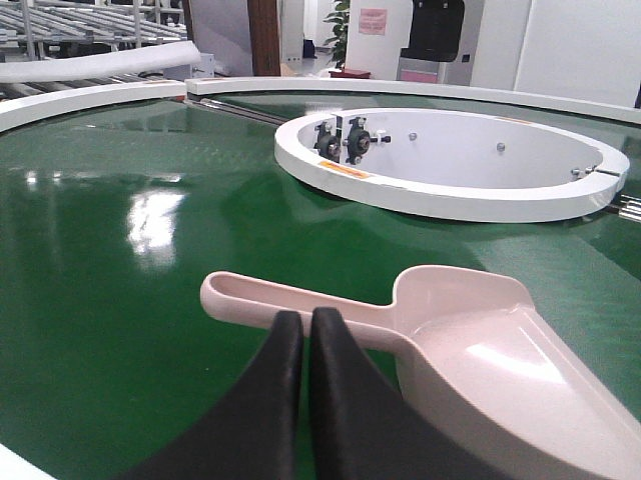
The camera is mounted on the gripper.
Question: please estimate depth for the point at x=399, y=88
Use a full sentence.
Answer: Seen from the camera, the point at x=399, y=88 lies at a depth of 1715 millimeters.

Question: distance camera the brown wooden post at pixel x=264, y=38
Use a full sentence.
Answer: The distance between the camera and the brown wooden post at pixel x=264, y=38 comes out to 1942 millimeters.

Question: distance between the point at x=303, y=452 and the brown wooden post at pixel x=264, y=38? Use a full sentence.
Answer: A straight line from the point at x=303, y=452 to the brown wooden post at pixel x=264, y=38 would be 1857 millimeters long.

